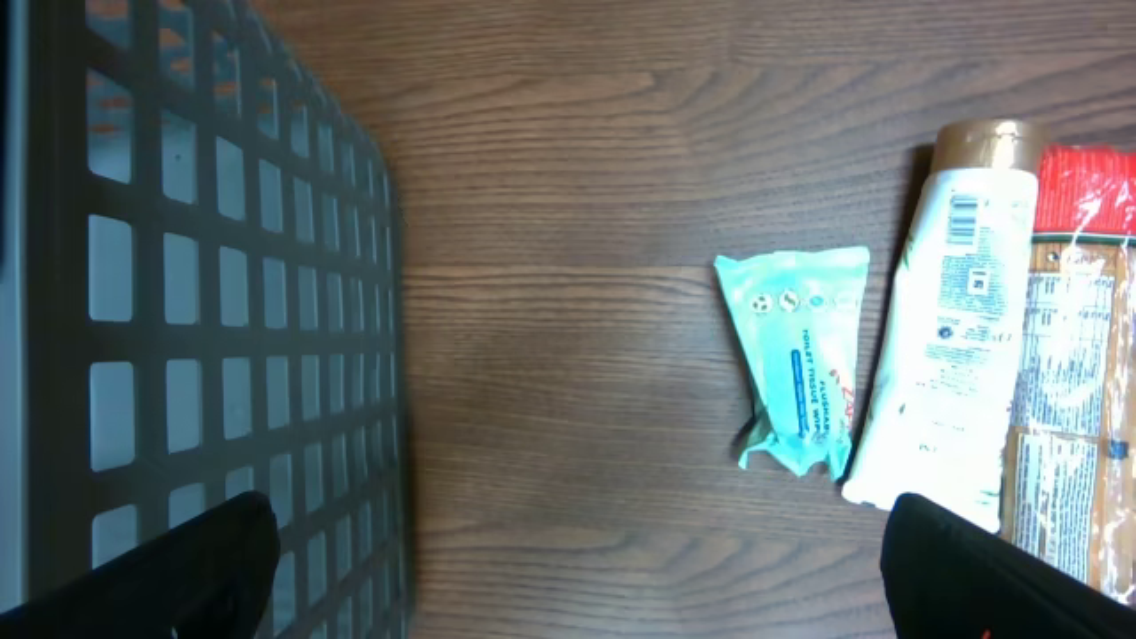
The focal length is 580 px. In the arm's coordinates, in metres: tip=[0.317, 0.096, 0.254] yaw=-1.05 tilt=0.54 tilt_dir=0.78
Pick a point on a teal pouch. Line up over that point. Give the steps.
Teal pouch: at (790, 291)
Spot straight below the gripper: (631, 402)
Error right in the picture ≈ 0.088 m
Error up in the picture ≈ 0.065 m
Picture right, in the arm's axes = (cos(yaw), sin(yaw)) = (cos(-1.05), sin(-1.05)) = (0.498, -0.867)
Picture up, in the arm's axes = (-sin(yaw), cos(yaw)) = (0.867, 0.498)
Move = error right × picture right + error up × picture up = 0.088 × (0.498, -0.867) + 0.065 × (0.867, 0.498) = (0.100, -0.044) m
Goal = tip + move = (0.317, 0.096) + (0.100, -0.044) = (0.417, 0.052) m
Length of the move = √(0.100² + (-0.044)²) = 0.109 m
Lined up before the move (within 0.02 m)? 0.109 ≥ 0.02, so no
